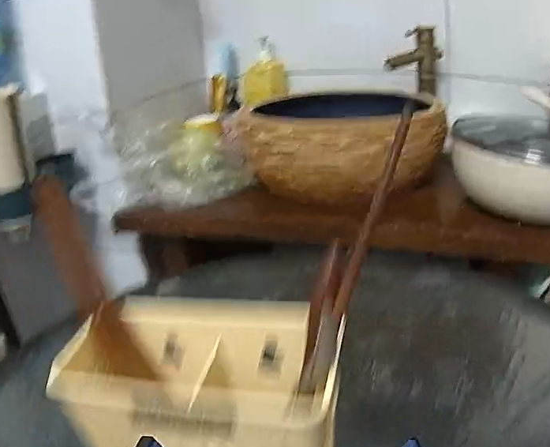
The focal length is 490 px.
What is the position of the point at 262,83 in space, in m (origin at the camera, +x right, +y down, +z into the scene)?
(-0.029, -0.328, 1.101)

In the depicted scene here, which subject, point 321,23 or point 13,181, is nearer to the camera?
point 13,181

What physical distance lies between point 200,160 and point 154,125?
0.386ft

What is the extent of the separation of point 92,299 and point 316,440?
5.81 inches

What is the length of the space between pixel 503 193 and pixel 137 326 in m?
0.59

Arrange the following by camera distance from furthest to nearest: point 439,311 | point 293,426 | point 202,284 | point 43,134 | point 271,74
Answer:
point 271,74 → point 43,134 → point 202,284 → point 439,311 → point 293,426

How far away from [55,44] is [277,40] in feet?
1.70

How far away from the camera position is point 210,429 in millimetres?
205

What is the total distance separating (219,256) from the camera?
99.4 centimetres

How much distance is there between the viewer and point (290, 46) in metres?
1.13

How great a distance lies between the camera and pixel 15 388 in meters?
0.45

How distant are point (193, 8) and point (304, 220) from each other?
70.1 centimetres

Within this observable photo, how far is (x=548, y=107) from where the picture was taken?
0.69 meters

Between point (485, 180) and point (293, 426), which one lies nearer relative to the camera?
point (293, 426)

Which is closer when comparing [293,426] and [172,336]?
[293,426]

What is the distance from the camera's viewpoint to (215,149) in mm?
929

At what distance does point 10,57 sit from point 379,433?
0.98m

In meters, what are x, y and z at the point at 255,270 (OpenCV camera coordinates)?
(-0.026, 0.061, 0.633)

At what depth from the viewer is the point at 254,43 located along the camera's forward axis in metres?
1.15

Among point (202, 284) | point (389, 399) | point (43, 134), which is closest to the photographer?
point (389, 399)

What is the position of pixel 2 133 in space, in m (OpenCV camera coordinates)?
(-0.445, -0.168, 0.709)

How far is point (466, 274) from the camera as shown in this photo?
1.902 ft

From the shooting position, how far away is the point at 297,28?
3.609ft
